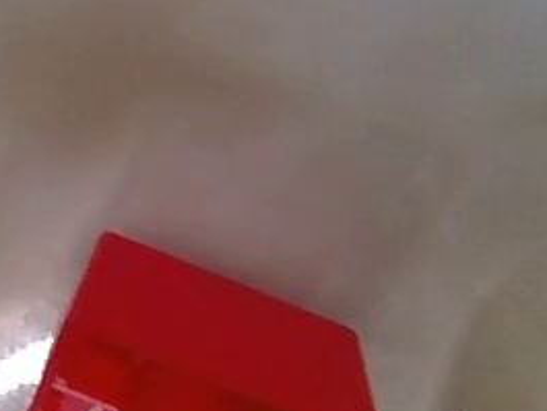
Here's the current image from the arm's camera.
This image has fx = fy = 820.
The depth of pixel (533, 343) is 0.102 m.
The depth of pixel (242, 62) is 0.088 m.
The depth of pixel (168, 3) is 0.085 m.
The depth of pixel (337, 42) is 0.087 m.
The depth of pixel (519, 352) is 0.102 m.
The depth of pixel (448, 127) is 0.091 m.
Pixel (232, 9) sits 0.086 m from the camera.
